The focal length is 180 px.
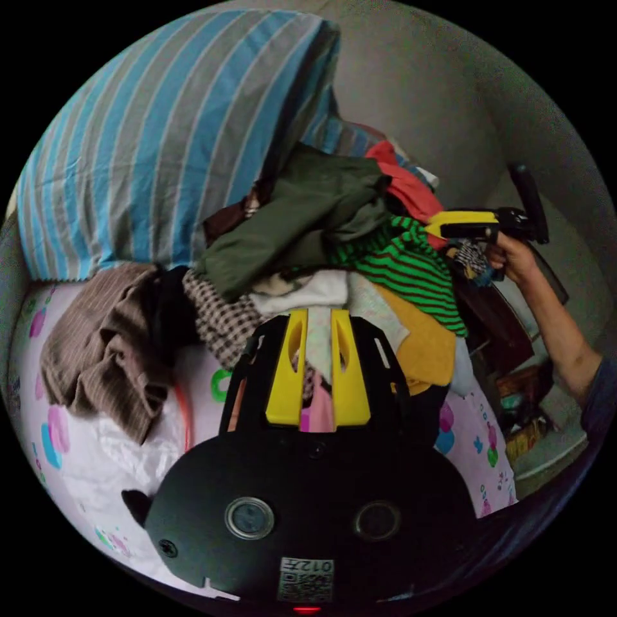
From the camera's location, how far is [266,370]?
8.0 centimetres

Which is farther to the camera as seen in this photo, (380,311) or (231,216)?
(231,216)

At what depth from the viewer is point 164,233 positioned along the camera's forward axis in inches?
14.75

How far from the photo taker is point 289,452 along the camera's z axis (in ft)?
0.151

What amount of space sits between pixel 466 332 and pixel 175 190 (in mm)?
785

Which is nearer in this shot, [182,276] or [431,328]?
[431,328]

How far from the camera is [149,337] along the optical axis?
26.0cm

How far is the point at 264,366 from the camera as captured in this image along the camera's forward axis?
82mm

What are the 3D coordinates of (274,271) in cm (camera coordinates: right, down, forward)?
(-5.3, -6.3, 25.9)

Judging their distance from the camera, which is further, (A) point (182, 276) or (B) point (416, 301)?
(A) point (182, 276)

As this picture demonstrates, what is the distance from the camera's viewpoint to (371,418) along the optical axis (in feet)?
0.202

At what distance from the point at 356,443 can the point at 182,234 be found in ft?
1.906

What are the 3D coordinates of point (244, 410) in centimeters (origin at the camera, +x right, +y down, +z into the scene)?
(-2.7, 3.8, 6.4)

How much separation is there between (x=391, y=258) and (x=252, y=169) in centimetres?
39.8

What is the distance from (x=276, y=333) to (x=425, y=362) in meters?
0.318

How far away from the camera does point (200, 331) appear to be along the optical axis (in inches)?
14.41

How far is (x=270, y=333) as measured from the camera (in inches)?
3.94

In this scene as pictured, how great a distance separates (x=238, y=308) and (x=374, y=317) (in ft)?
0.837

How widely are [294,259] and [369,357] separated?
0.196 meters

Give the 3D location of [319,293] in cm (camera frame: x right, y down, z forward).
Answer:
(1.2, -3.1, 26.5)

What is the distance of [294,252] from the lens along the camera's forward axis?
0.243 m
